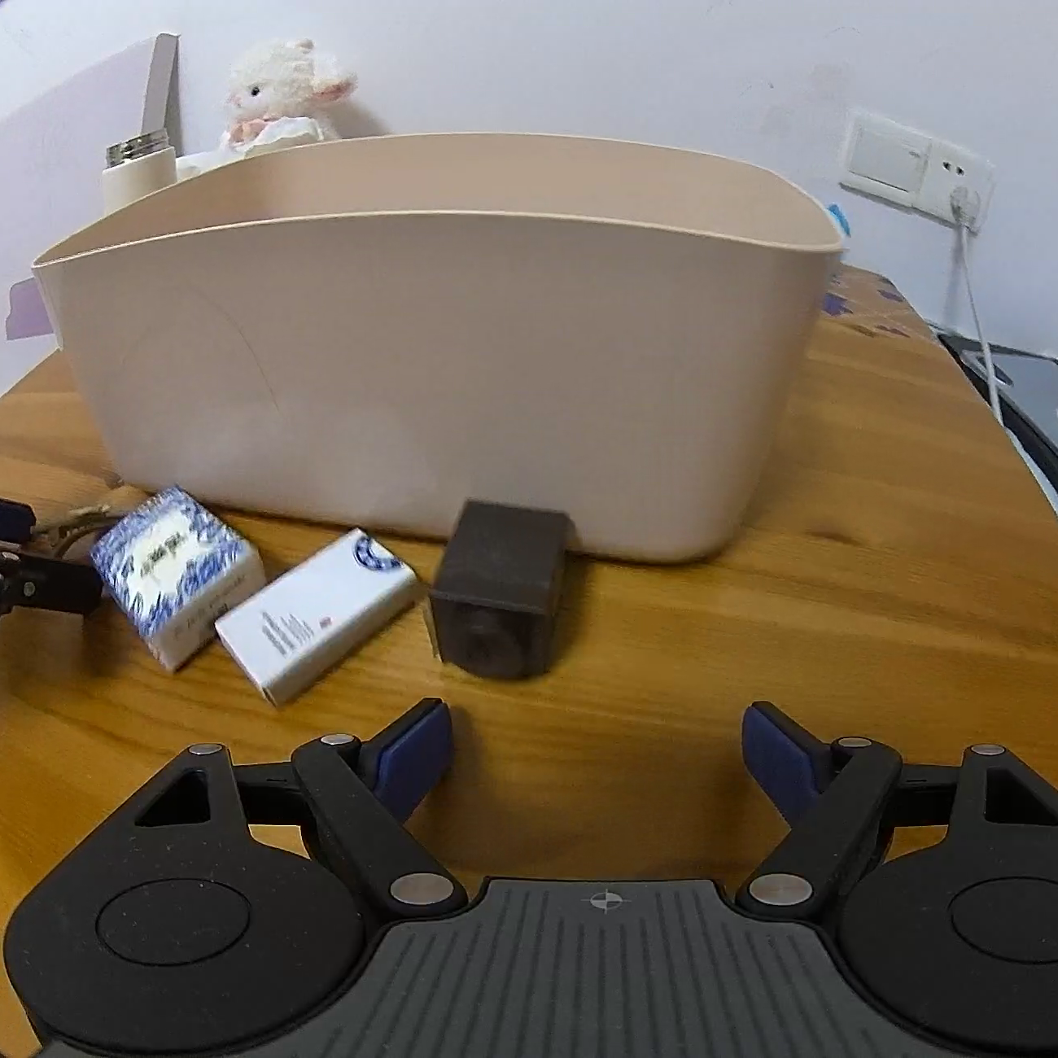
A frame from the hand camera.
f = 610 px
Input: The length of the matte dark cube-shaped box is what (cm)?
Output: 5.1
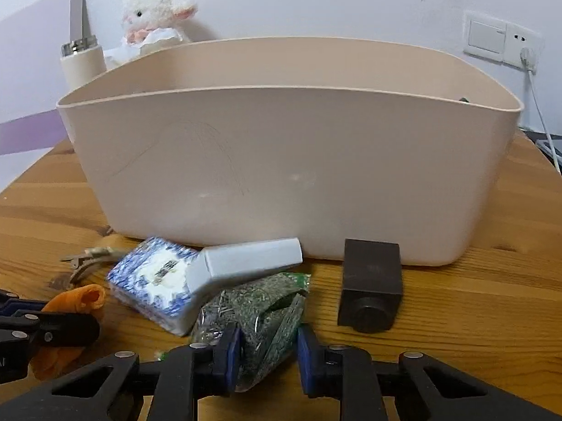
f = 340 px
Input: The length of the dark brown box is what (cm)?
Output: 5.1
